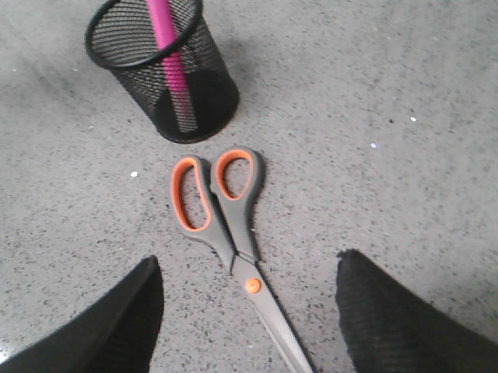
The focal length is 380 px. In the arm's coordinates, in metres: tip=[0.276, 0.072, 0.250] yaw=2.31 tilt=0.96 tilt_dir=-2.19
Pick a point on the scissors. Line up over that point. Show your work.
Scissors: pixel (226, 231)
Going straight down, the gripper lands at: (324, 348)
Offset right in the picture ≈ -0.057 m
Offset up in the picture ≈ 0.079 m
Picture right, in the arm's axes = (cos(yaw), sin(yaw)) = (cos(2.31), sin(2.31)) = (-0.674, 0.739)
Picture up, in the arm's axes = (-sin(yaw), cos(yaw)) = (-0.739, -0.674)
Move = offset right · picture right + offset up · picture up = -0.057 · (-0.674, 0.739) + 0.079 · (-0.739, -0.674) = (-0.020, -0.095) m
New position = tip + move = (0.276, 0.072) + (-0.020, -0.095) = (0.256, -0.023) m
Length of the move = √((-0.020)² + (-0.095)²) = 0.097 m
Already lined up (within 0.02 m)? 0.097 ≥ 0.02, so no
